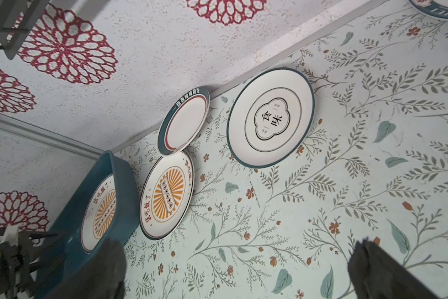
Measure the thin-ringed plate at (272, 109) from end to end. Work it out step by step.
Physical span ≈ 18.0 cm
Endpoints: (246, 166), (294, 70)
Apparent span = √((294 − 246)² + (166 − 70)²) = 107 px
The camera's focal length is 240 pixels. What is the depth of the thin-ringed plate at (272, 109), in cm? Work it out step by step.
Depth = focal length × physical span ÷ apparent span = 240 × 18.0 ÷ 107 = 40.4 cm
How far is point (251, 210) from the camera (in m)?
0.384
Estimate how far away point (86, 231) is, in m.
0.588
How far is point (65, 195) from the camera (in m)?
0.762
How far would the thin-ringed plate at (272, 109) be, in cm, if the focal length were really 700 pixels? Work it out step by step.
Depth = focal length × physical span ÷ apparent span = 700 × 18.0 ÷ 107 = 117.8 cm
